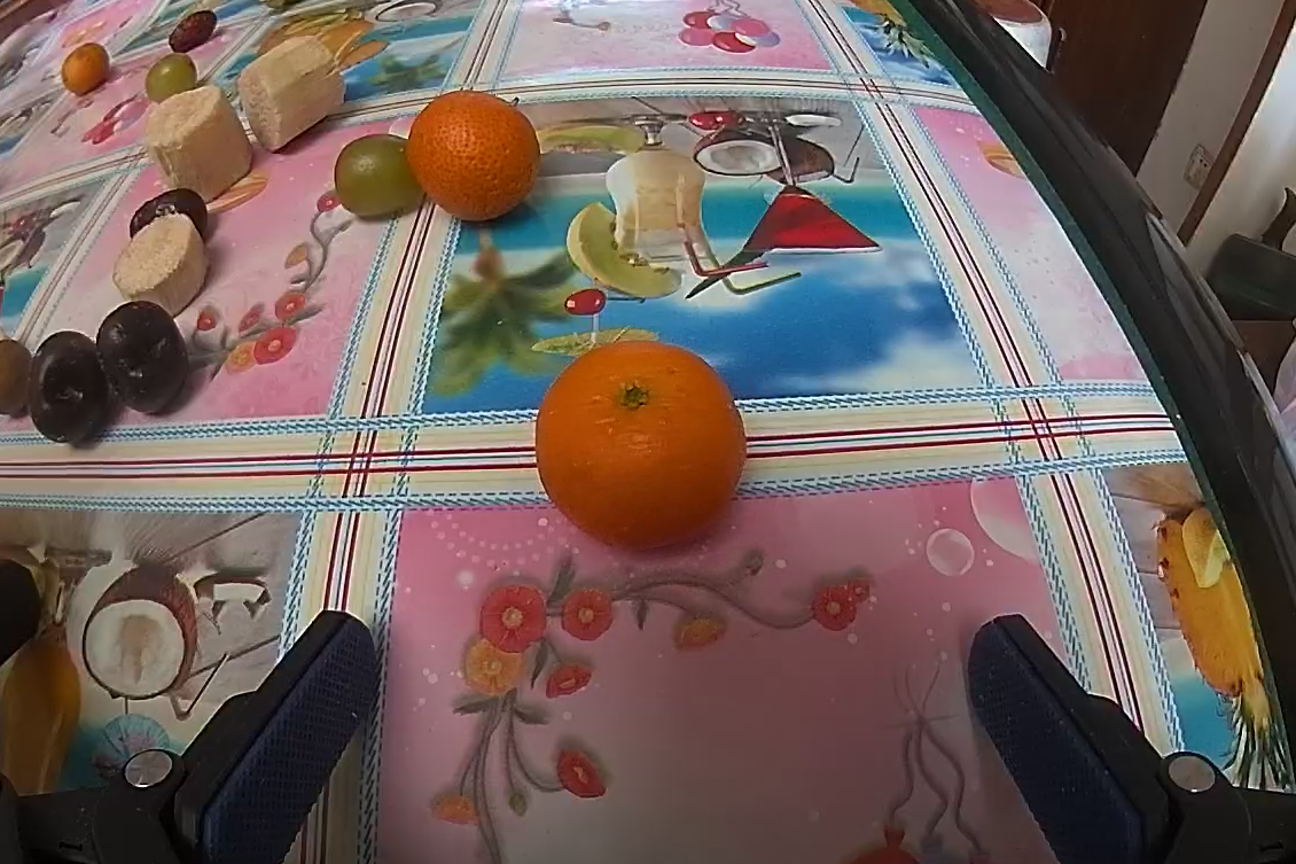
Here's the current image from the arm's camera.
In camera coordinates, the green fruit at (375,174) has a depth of 16.8 centimetres.
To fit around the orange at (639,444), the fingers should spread 3.4 centimetres.
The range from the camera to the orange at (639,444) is 10.6 centimetres.
